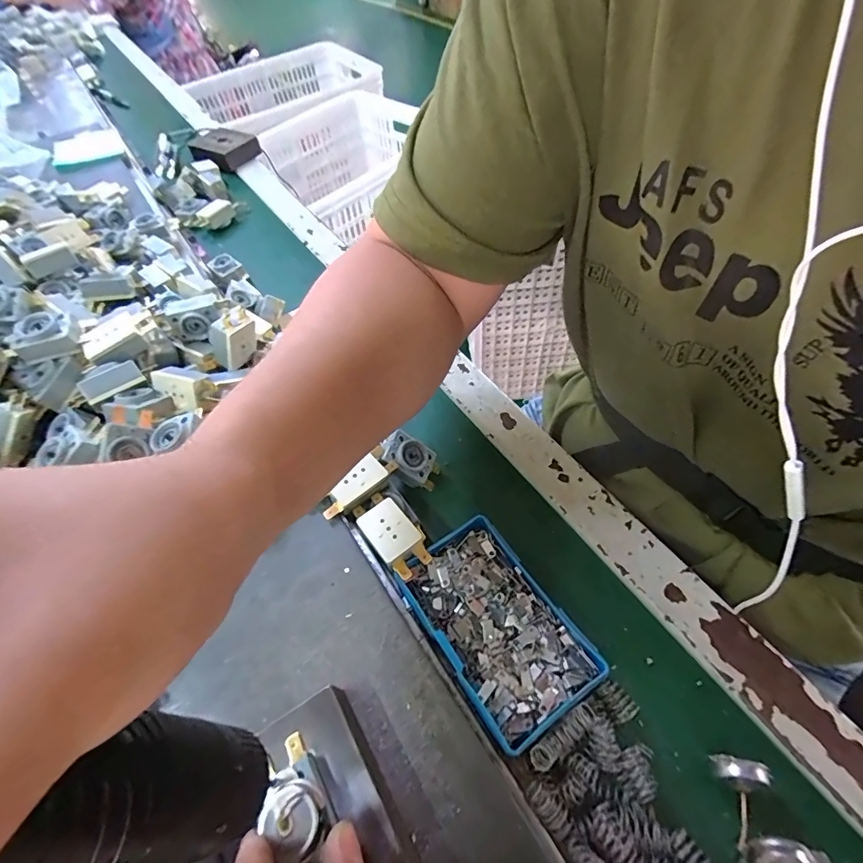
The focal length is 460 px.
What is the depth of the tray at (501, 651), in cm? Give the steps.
Opposite edges: (431, 545), (570, 710)
Physical size ≈ 13.1 cm
Apparent size = √((570 - 431)² + (710 - 545)²) = 216 px
Distance = focal length × physical size / apparent size = 460 × 13.1 / 216 = 27.9 cm
